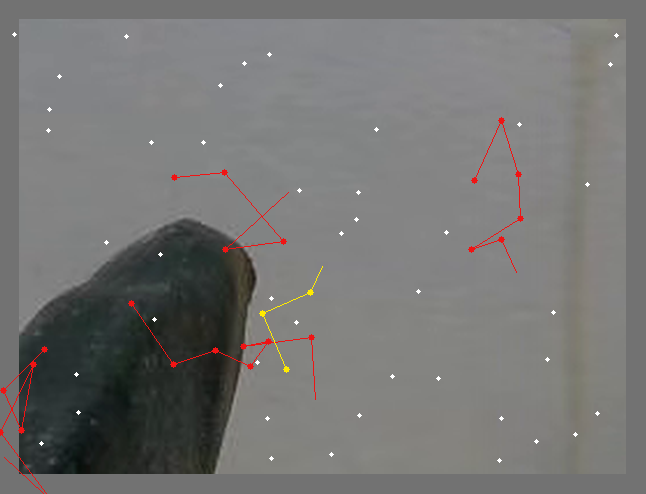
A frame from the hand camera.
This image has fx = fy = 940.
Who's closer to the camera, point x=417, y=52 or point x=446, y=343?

Point x=417, y=52.

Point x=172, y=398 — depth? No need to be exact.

8cm.

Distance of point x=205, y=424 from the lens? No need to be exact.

9cm.

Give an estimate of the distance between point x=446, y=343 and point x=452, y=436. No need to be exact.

7cm.

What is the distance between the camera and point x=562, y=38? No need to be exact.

38cm.

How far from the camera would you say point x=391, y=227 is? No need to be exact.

46cm.

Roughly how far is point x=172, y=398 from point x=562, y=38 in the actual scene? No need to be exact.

33cm.

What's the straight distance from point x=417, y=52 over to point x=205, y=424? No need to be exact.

33cm.

